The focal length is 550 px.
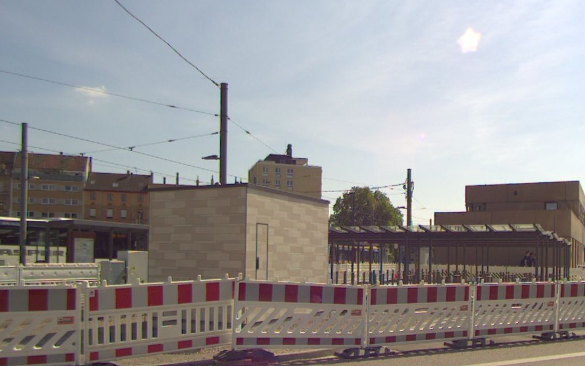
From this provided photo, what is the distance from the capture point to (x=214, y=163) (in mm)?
19276

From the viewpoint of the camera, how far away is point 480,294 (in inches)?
374

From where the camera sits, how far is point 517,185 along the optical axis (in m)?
44.3

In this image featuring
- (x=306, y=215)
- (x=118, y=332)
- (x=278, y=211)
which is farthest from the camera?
(x=306, y=215)

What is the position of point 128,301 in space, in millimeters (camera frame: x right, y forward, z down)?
(-2101, 7269, 1479)

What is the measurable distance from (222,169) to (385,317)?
26.7 feet

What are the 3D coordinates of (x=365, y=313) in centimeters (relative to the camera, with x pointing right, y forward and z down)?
(197, 1457, 339)

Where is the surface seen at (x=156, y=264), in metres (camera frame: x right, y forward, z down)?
(-3.02, 12.66, 1.77)

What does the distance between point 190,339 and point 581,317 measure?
7915mm

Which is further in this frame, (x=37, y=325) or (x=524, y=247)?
(x=524, y=247)

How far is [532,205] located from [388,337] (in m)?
30.0

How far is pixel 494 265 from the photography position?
32734 mm

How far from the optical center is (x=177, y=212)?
12.5 metres

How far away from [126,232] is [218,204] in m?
20.5

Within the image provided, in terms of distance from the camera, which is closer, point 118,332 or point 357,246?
point 118,332

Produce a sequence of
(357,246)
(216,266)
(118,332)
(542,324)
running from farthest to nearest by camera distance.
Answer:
1. (357,246)
2. (216,266)
3. (118,332)
4. (542,324)

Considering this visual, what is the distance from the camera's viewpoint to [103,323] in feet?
41.1

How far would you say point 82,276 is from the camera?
14627 millimetres

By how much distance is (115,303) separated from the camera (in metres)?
7.20

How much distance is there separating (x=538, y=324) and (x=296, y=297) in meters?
5.14

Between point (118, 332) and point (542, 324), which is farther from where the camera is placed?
point (118, 332)

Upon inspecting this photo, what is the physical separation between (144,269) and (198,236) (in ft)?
5.50

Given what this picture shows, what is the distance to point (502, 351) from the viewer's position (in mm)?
8091
